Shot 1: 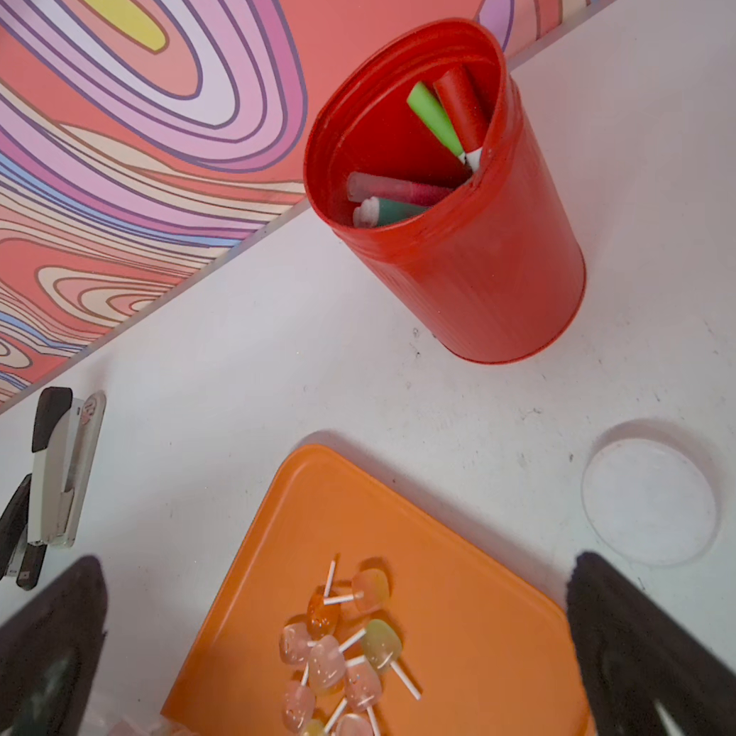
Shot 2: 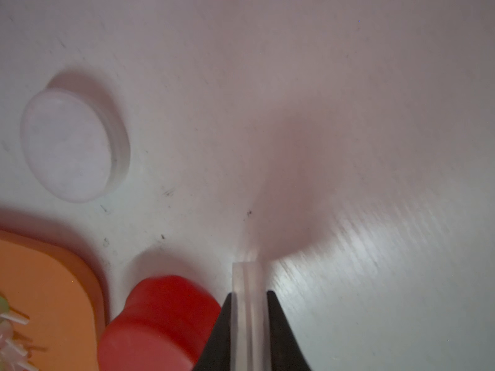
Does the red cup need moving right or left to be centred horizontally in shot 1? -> left
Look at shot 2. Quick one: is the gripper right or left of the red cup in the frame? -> right
